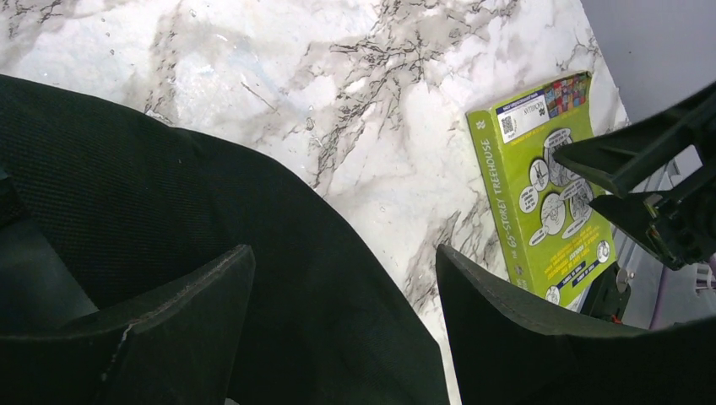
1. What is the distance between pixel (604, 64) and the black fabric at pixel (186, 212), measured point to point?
48.5 centimeters
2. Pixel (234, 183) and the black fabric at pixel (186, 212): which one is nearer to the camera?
the black fabric at pixel (186, 212)
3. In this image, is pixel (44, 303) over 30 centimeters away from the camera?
no
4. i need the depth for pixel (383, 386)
19.4 centimeters
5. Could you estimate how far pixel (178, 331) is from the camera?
8.5 centimeters
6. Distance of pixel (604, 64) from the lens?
42.7 centimeters
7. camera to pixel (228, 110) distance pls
19.4 centimeters
